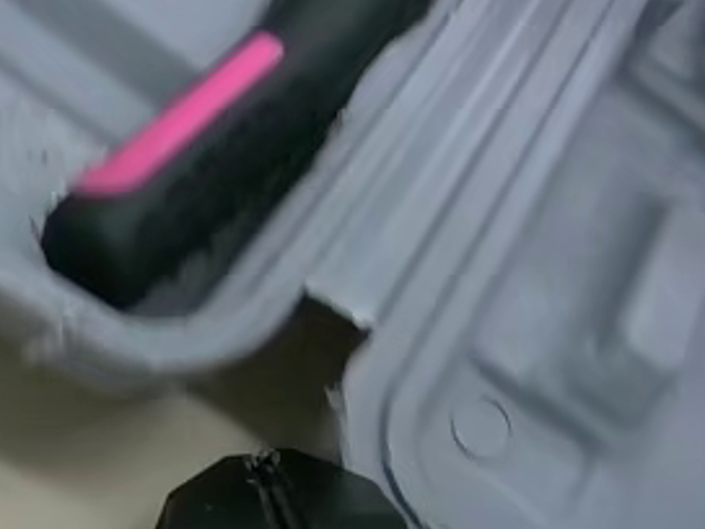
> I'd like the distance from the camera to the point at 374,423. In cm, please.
9.4 cm.
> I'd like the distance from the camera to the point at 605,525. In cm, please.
11.4 cm.
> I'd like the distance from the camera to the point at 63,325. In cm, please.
9.0 cm.
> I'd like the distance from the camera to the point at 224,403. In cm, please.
11.0 cm.
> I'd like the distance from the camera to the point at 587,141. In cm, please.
13.5 cm.
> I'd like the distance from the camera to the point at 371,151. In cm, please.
10.7 cm.
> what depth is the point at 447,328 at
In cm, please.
10.0 cm.
